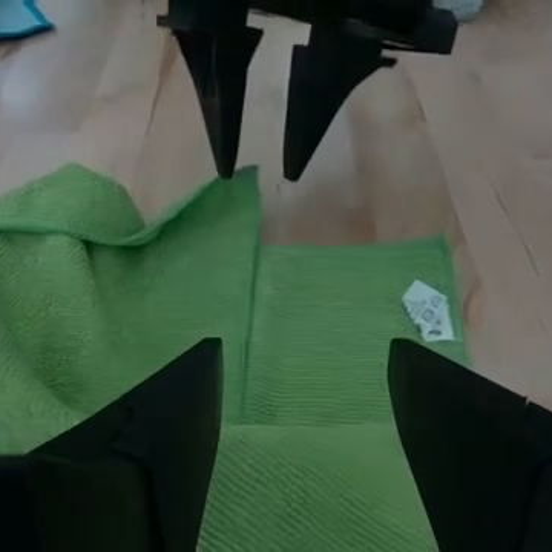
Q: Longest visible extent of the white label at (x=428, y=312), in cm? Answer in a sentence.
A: The span of the white label at (x=428, y=312) along its longest direction is 3.3cm.
